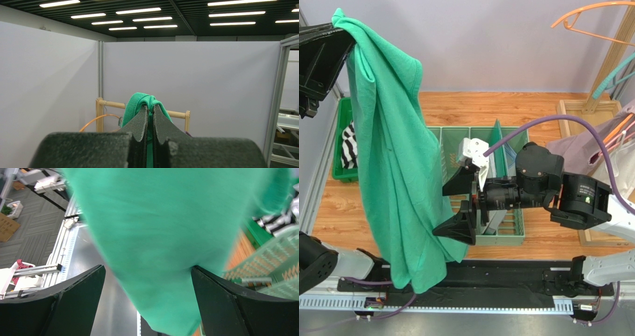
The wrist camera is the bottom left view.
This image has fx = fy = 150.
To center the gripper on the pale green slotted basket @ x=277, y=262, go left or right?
It's right for the pale green slotted basket @ x=277, y=262.
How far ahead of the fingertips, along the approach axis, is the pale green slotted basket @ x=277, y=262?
Something like 5 inches.
